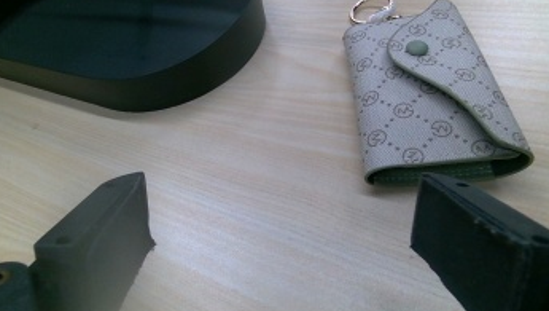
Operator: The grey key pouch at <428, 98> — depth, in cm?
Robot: 16.5 cm
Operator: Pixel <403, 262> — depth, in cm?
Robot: 14.6 cm
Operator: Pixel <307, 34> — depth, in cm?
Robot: 24.4 cm
